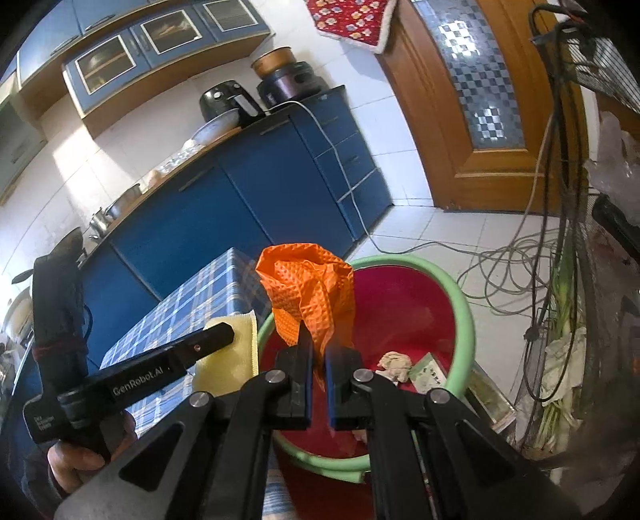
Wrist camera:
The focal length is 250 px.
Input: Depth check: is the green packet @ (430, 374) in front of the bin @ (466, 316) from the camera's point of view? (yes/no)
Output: No.
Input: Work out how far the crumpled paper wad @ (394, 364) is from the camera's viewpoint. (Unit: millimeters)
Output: Approx. 384 millimeters.
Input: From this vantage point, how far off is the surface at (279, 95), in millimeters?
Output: Approx. 954 millimeters.
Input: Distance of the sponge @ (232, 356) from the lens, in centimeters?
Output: Approx. 17.4 centimeters.
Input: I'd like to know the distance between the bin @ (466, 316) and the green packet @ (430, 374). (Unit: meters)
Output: Approx. 0.229 meters.
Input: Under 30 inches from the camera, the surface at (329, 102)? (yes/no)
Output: No.
